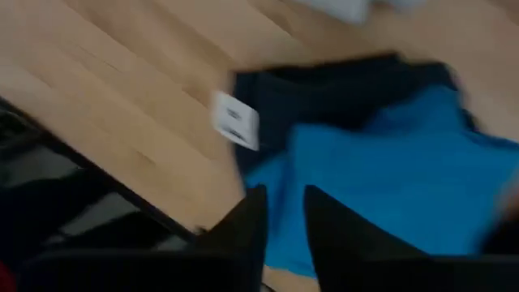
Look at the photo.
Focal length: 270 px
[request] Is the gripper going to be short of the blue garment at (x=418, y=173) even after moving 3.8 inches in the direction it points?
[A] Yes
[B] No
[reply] [B]
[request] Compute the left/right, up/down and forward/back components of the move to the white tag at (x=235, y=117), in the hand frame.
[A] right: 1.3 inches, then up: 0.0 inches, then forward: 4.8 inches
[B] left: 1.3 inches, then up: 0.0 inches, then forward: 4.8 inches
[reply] [B]
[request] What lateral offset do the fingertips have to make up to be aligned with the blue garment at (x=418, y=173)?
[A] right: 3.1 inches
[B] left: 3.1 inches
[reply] [A]
